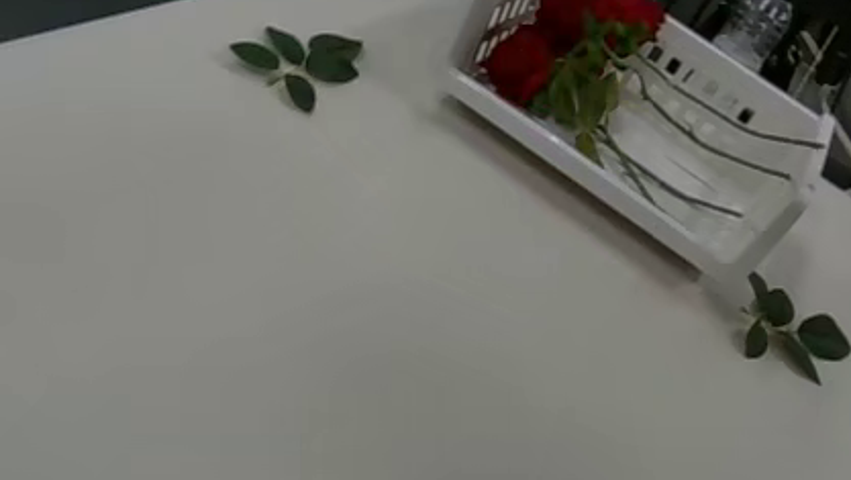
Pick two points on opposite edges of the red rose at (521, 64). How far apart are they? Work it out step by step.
True size: about 6.4 cm
Edges: (499, 42), (544, 87)
Size in the image = sqrt((544 - 499)^2 + (87 - 42)^2) = 64 px
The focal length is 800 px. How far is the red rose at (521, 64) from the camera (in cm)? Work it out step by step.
Distance from the camera = focal length * true size / size in the image = 800 * 6.4 / 64 = 80.0 cm
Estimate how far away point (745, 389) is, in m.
0.659
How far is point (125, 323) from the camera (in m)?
0.460
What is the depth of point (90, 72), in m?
0.597
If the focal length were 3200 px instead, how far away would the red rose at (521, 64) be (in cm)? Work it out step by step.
Distance from the camera = focal length * true size / size in the image = 3200 * 6.4 / 64 = 320.0 cm
